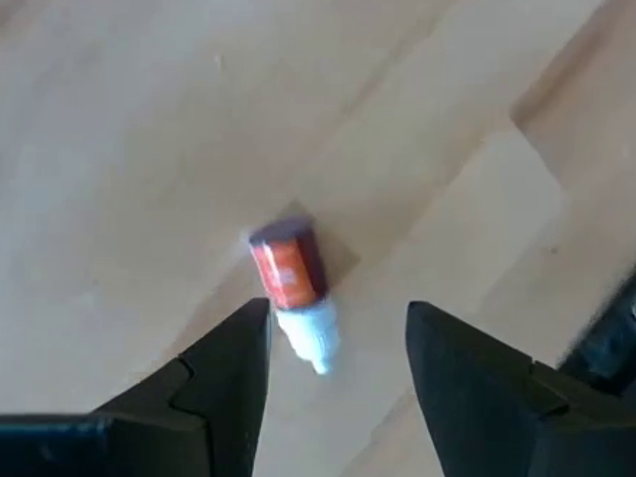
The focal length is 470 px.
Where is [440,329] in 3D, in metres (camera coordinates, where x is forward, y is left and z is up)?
(0.089, -0.023, -0.017)

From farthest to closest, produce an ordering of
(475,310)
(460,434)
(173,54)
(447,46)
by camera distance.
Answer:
(475,310), (447,46), (173,54), (460,434)

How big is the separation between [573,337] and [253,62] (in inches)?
6.66

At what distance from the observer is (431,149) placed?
0.16m

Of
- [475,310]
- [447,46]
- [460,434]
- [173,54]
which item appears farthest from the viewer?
[475,310]

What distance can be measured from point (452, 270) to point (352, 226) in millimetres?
44

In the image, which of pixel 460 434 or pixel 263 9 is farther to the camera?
pixel 263 9

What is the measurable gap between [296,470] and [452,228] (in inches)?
4.07

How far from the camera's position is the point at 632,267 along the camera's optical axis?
0.20m

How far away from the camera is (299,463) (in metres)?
0.17

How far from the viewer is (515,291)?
0.18 metres

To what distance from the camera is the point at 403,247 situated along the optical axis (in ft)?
0.53

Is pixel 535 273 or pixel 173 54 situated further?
pixel 535 273

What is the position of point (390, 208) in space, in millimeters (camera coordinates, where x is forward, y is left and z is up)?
(156, -24, 10)

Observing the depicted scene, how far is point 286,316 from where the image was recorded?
0.15m

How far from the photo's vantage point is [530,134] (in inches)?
6.61

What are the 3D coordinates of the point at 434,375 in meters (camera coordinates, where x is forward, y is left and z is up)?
(0.091, -0.023, -0.027)

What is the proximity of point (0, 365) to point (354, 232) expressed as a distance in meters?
0.11

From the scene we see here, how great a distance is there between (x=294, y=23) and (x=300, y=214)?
0.06 m

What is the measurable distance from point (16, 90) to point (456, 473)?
13.1 cm

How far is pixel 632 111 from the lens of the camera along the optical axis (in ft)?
0.59

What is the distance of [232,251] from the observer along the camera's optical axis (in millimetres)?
142

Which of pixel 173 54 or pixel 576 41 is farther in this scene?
pixel 576 41
